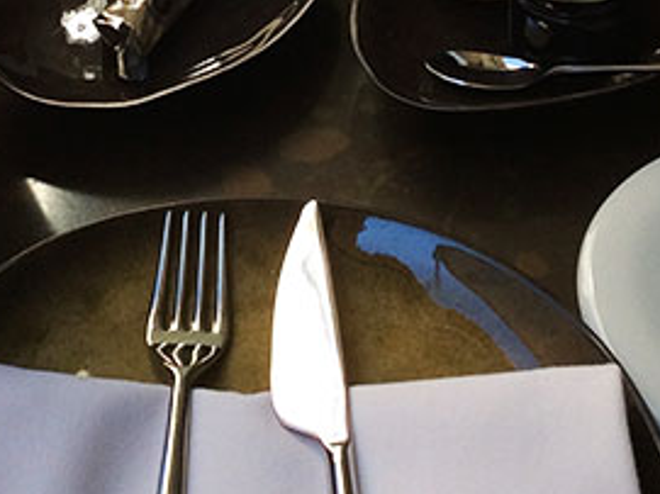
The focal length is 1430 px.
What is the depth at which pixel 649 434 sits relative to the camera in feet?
1.45

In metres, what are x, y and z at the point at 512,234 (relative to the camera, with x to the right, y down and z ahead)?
(0.07, 0.00, 0.56)

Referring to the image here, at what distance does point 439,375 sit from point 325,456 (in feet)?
0.18

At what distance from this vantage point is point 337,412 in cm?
46

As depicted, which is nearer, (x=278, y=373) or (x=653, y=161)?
(x=278, y=373)

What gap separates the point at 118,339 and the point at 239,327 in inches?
1.7

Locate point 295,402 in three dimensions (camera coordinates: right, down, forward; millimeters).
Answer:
(-11, 50, 461)

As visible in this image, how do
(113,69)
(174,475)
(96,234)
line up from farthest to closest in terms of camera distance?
(113,69) → (96,234) → (174,475)

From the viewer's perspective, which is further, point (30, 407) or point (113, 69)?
point (113, 69)

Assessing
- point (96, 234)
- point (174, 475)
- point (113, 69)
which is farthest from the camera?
point (113, 69)

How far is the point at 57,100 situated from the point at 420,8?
0.18 m

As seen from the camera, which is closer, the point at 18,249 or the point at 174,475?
the point at 174,475

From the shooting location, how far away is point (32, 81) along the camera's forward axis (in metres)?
0.61

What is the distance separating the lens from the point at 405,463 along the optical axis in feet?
1.46

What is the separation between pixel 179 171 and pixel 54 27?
0.11 metres

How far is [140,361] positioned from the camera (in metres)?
0.49

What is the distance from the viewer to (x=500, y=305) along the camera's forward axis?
49 centimetres

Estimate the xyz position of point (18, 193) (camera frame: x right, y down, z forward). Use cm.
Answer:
(-13, -2, 58)

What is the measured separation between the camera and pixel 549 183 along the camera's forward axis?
1.91 feet

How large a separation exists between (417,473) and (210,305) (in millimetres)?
101

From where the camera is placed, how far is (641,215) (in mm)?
540

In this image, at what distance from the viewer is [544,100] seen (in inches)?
23.1

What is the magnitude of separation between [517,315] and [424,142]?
0.14 m
